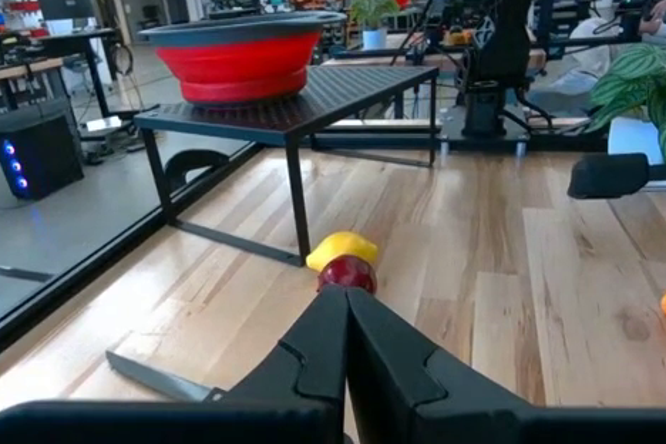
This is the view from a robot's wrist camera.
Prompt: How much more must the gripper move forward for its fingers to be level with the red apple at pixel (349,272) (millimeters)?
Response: The fingertips would draw level with the red apple at pixel (349,272) after a forward move of 242 mm.

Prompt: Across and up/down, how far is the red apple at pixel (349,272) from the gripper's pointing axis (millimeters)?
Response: To line the gripper up with the red apple at pixel (349,272) in its own frame, it should move 26 mm right and 99 mm down.

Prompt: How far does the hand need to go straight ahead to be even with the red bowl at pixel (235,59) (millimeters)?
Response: The forward offset of the red bowl at pixel (235,59) from the gripper's fingertips along the tool axis is 369 mm.

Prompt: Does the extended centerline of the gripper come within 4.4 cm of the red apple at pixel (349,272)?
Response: No.

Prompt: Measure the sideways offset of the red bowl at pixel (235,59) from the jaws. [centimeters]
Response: I need to move sideways to line up with the red bowl at pixel (235,59), and the move is 7.6 cm left.

